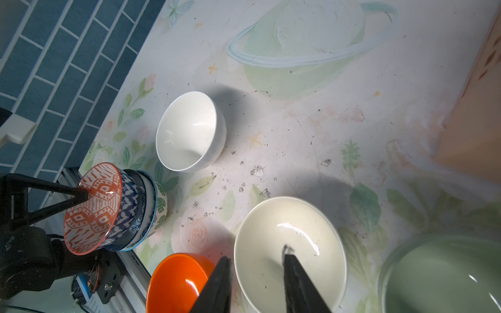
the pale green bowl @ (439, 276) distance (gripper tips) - 212 millimetres.
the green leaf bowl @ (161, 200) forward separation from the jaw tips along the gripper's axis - 172 millimetres.
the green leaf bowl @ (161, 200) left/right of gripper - Left.
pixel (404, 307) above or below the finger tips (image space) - Below.
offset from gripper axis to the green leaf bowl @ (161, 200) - Left 152 millimetres, down 97 millimetres.
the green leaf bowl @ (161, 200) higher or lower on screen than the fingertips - Higher.
